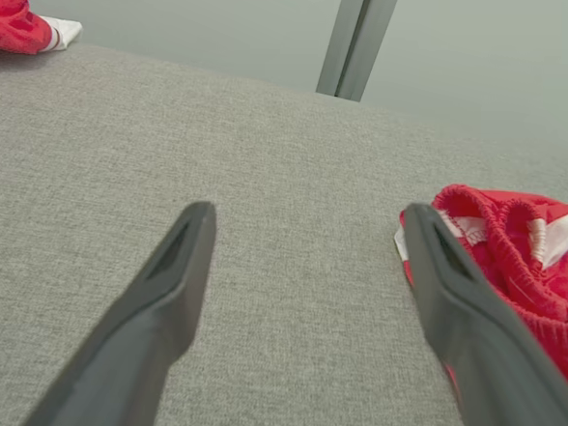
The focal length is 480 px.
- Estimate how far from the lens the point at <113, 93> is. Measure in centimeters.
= 33.6
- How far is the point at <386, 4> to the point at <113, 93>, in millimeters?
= 482
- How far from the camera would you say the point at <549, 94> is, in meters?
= 0.764
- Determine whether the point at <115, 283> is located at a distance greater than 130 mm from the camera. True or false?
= True.
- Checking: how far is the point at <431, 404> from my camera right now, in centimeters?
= 20.1
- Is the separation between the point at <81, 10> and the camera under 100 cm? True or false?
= True.
